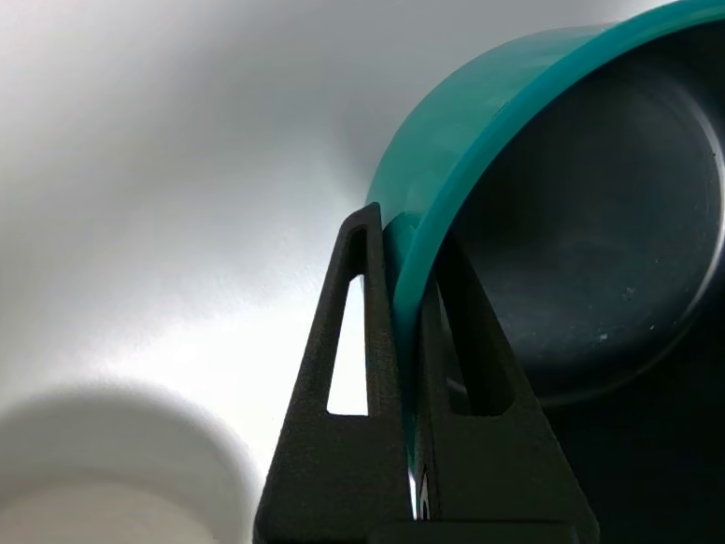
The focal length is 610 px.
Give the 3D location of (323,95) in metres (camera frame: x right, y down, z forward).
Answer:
(-0.016, -0.070, 0.239)

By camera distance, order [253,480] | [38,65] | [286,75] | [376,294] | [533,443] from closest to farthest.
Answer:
[533,443] < [376,294] < [38,65] < [286,75] < [253,480]

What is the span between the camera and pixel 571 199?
0.13m

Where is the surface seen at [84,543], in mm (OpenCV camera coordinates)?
(-109, 106, 236)

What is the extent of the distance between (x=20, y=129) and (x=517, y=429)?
20.7cm

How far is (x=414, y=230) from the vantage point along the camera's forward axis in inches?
3.18

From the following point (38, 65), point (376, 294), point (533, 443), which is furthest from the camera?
point (38, 65)

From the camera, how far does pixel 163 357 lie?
0.24 meters

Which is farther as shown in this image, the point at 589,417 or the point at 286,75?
the point at 286,75

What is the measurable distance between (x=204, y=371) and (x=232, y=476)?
0.05 m

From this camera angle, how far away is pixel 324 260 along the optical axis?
0.25m

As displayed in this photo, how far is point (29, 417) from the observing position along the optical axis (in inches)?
8.74

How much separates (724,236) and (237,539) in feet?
0.72

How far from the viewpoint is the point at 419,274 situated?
0.265 ft

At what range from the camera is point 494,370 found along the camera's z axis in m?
0.07

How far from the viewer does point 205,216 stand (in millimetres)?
232

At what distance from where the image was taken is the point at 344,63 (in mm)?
240

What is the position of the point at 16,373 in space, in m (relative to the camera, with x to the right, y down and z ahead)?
(-0.127, 0.037, 0.218)

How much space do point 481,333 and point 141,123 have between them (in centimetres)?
18.2

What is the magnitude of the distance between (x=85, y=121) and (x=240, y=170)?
5.8 centimetres

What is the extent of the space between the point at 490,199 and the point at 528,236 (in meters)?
0.01

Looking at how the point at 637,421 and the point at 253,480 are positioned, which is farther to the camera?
the point at 253,480
